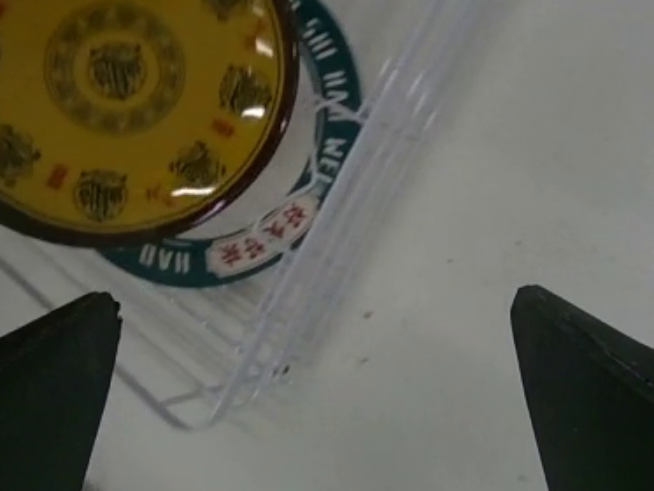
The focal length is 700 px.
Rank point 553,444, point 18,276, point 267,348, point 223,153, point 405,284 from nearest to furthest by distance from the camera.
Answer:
point 553,444 < point 223,153 < point 405,284 < point 267,348 < point 18,276

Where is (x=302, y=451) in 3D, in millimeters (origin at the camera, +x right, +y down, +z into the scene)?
(-15, 124, 424)

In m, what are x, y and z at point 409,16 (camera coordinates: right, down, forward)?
(0.052, -0.146, 0.434)

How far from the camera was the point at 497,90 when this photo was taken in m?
0.401

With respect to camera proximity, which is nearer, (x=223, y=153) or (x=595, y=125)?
(x=223, y=153)

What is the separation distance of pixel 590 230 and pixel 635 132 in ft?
0.189

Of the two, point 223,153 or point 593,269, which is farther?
point 593,269

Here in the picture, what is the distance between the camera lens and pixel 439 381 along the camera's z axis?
39.2 cm

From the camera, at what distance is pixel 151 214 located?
0.994 feet

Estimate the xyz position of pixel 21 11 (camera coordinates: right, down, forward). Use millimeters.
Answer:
(-113, -87, 254)

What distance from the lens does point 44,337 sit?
0.115 m

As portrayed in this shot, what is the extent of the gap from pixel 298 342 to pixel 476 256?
4.85 inches

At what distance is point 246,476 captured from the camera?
440 millimetres

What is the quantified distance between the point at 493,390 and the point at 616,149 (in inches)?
5.71

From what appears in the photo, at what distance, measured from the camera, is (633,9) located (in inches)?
14.62

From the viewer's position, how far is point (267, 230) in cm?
41.6

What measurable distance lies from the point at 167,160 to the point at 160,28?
5.6 cm

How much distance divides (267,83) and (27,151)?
0.101 meters

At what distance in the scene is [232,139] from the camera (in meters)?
0.303

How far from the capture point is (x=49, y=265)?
0.546 metres

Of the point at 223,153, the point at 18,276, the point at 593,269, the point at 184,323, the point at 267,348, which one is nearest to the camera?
the point at 223,153

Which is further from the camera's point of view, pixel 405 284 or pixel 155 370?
pixel 155 370

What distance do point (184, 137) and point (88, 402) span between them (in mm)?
183
